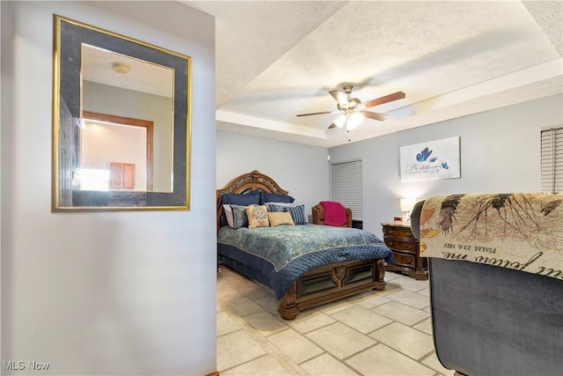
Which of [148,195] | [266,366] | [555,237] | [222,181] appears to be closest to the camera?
[555,237]

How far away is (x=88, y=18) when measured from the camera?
133 cm

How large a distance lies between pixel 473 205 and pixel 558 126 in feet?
10.9

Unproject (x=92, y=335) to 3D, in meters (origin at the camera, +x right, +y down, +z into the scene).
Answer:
(-0.95, 0.75, 1.30)

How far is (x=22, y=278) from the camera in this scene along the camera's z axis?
115 cm

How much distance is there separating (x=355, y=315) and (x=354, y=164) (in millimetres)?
3637

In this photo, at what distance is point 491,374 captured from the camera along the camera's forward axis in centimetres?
106

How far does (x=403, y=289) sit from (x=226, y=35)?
11.5ft

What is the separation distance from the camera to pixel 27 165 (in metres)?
1.18

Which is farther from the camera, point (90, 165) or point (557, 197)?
point (90, 165)

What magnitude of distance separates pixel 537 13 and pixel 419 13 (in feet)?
2.37

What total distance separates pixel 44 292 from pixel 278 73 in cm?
274

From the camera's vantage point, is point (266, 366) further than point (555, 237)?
Yes

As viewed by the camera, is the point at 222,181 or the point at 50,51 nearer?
the point at 50,51

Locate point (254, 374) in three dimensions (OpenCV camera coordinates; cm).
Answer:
(-18, 125, 173)

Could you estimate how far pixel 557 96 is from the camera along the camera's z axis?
3064 mm

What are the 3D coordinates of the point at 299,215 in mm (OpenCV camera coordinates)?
(322, 487, 4602)

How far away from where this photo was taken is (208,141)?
1678 millimetres

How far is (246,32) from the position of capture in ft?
6.25

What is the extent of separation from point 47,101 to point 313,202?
203 inches

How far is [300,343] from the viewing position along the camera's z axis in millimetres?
2092

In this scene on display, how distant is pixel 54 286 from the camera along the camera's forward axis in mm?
1218

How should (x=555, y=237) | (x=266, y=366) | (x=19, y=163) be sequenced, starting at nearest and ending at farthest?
(x=555, y=237) → (x=19, y=163) → (x=266, y=366)
